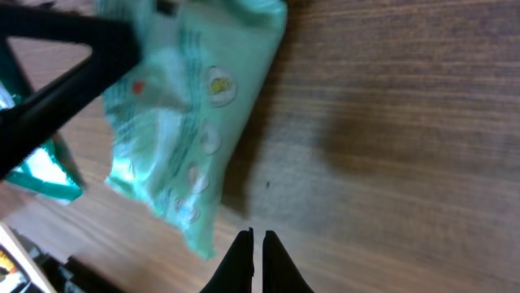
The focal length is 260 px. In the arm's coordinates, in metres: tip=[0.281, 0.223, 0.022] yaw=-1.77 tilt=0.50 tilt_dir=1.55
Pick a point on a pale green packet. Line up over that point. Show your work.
Pale green packet: at (179, 102)
Spot straight below the gripper: (293, 189)
Gap right in the picture ~ -0.036 m
Gap up in the picture ~ 0.044 m
Picture right, in the arm's axes = (cos(yaw), sin(yaw)) = (cos(-1.77), sin(-1.77)) = (-0.198, -0.980)
Picture up, in the arm's axes = (-sin(yaw), cos(yaw)) = (0.980, -0.198)
Move = gap right * picture right + gap up * picture up = -0.036 * (-0.198, -0.980) + 0.044 * (0.980, -0.198) = (0.050, 0.027) m
Target = tip + move = (0.281, 0.223) + (0.050, 0.027) = (0.331, 0.250) m
Distance to move = sqrt(0.050**2 + 0.027**2) = 0.057 m
Already lined up (within 0.02 m)? 0.057 >= 0.02, so no
